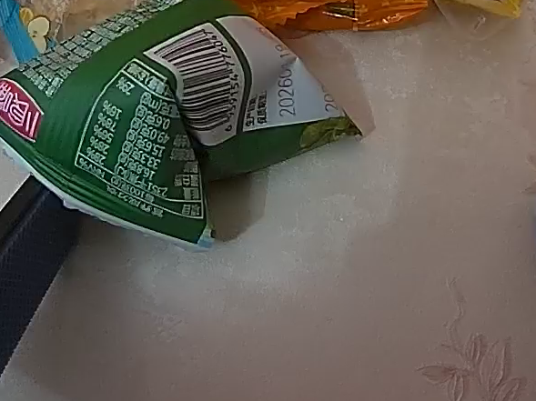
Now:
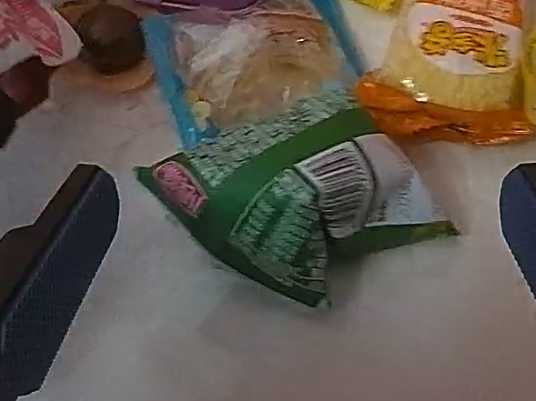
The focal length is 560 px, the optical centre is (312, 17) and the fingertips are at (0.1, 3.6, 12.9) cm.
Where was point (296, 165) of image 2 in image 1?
[144, 53]
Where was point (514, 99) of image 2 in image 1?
out of view
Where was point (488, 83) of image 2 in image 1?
out of view
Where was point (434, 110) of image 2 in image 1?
out of view
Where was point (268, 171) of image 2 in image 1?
[111, 66]
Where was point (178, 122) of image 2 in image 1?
[16, 48]
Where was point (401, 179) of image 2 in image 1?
[279, 66]
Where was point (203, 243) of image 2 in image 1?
[47, 172]
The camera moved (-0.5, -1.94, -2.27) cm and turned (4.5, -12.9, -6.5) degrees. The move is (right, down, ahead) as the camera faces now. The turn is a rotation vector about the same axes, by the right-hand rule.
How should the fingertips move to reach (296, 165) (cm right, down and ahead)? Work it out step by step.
In image 1: (144, 53)
Lens distortion: small
Corrected for the turn = (144, 53) rotated by (-4.5, 12.9, 6.5) degrees = (269, 84)
Parallax in y = 84 − 165 = -81 px
Pixels from centre = 84 − 17 = 67 px
Depth = (focal length × move down − pixels from centre × move ahead) / parallax = (560 × (-1.94) − 67 × (-2.27)) / (-81) = (-1086.4 − (-152.09)) / (-81) = -934.31 / (-81) = 11.5 cm
Right of the camera = (x − centre x) × depth / focal length = (296 − 312) × 11.5 / 560 = -0.3 cm
Down from the camera = (y − centre y) × depth / focal length = (165 − 17) × 11.5 / 560 = 3.0 cm
Offset = (right, down, depth) − fingertips = (-0.3, 3.0, 11.5) − (0.1, 3.6, 12.9) = (-0.4, -0.6, -1.4) cm
Would the fingertips close on that exact spot? yes
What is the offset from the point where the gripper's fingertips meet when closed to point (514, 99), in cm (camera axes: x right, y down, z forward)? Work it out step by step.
In image 1: out of view, so can't triangulate
Depth ≈ 14.2 cm
Right of the camera ≈ 5.4 cm
Down from the camera ≈ 2.2 cm
Offset = (right, down, depth) − fingertips = (5.4, 2.2, 14.2) − (0.1, 3.6, 12.9) = (5.3, -1.4, 1.3) cm
Would the fingertips close on that exact spot? no
